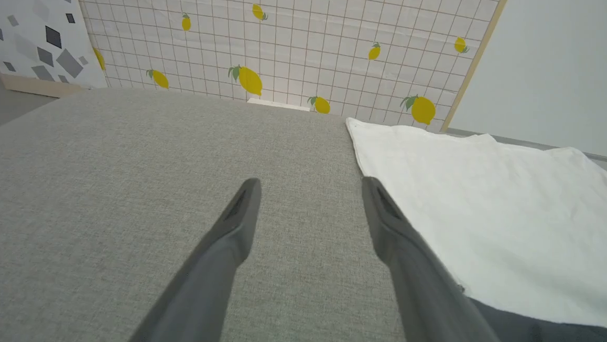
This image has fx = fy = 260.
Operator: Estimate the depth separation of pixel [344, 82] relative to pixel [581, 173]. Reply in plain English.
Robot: My estimate is 48.8 cm.
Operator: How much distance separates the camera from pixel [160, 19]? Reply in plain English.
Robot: I'd say 77.3 cm.
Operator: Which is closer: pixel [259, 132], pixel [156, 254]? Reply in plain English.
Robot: Pixel [156, 254] is closer.
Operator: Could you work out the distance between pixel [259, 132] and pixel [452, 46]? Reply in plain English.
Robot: I get 67.4 cm.
